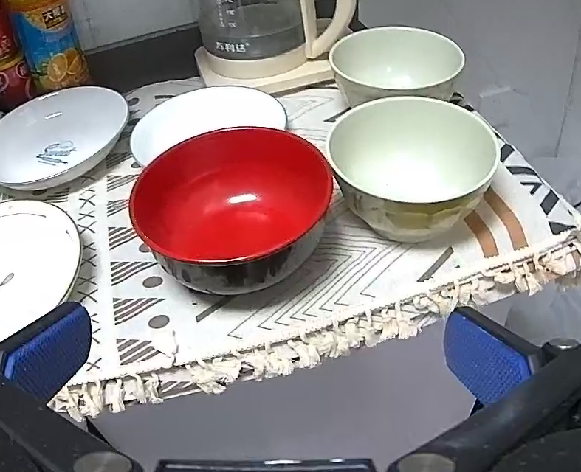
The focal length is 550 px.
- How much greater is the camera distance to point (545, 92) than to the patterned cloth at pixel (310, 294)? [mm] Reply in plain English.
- Subtracting the depth of the patterned cloth at pixel (310, 294) from that of point (545, 92) gives 662 millimetres.
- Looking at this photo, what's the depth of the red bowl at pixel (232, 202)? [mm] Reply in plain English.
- The estimated depth of the red bowl at pixel (232, 202) from the camera is 504 millimetres.
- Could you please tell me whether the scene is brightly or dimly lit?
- Brightly lit
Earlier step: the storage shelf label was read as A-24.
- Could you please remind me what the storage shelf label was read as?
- A-24
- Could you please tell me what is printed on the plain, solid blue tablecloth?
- The tablecloth is not plain blue; it is whitish with dark geometric patterns.
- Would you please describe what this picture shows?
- Several bowls and plates sit on a fringed, patterned tablecloth near a clear kettle, with two blue-padded gripper fingers in the foreground.
